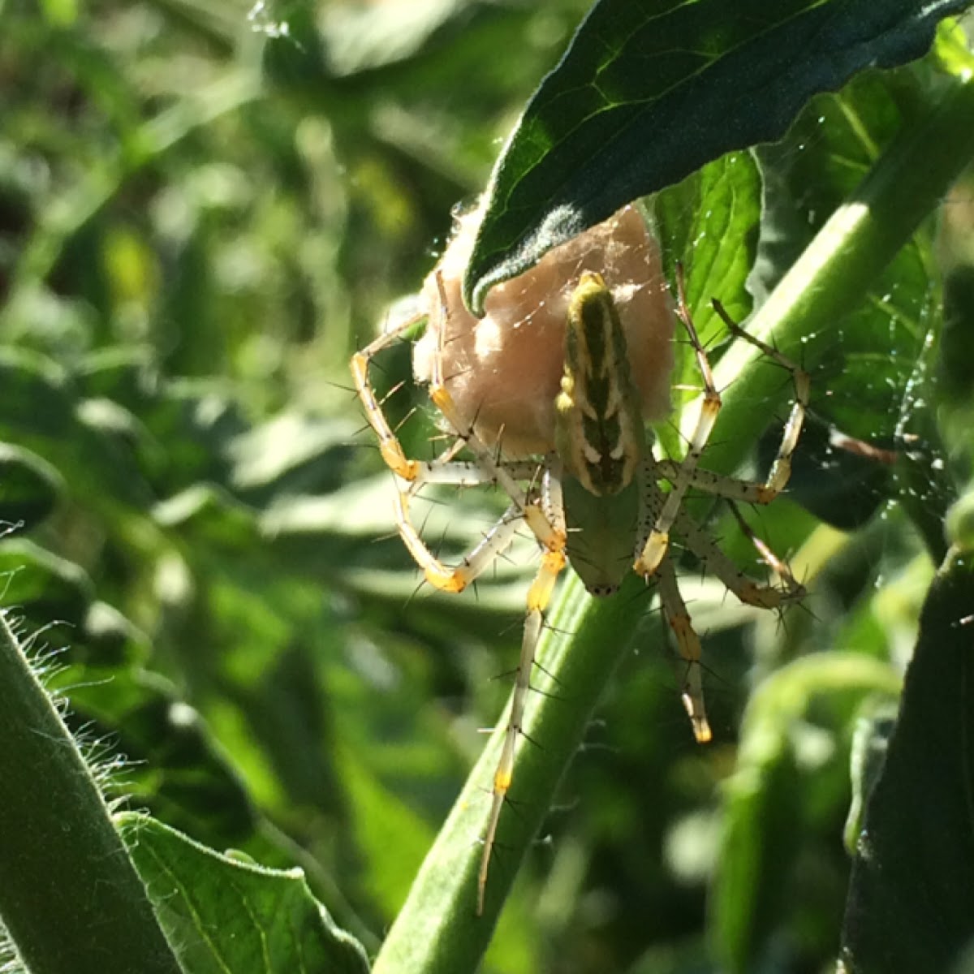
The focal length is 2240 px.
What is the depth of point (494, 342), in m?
0.113
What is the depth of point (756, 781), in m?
0.166
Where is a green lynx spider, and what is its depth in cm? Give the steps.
Location: (590, 495)
Edges: (478, 909), (600, 276)
Apparent span = sqrt((600 - 478)^2 + (909 - 276)^2) = 645 px
Actual span ≈ 3.6 cm
Distance = focal length * actual span / apparent span = 2240 * 3.6 / 645 = 12.5 cm
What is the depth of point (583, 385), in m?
0.113
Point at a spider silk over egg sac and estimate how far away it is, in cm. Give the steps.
Location: (534, 330)
Edges: (420, 381), (662, 277)
Apparent span = sqrt((662 - 420)^2 + (381 - 277)^2) = 263 px
Actual span ≈ 1.3 cm
Distance = focal length * actual span / apparent span = 2240 * 1.3 / 263 = 11.1 cm
